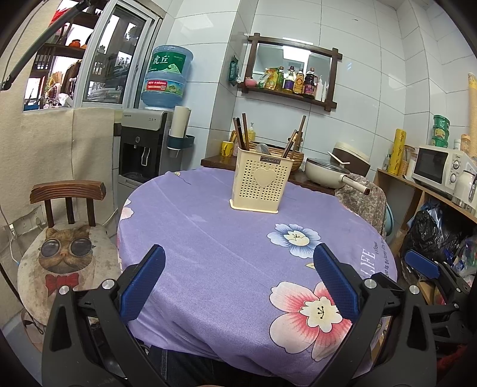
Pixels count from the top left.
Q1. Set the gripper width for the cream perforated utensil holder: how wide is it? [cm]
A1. approx. 13.5 cm

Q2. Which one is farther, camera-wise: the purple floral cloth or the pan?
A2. the pan

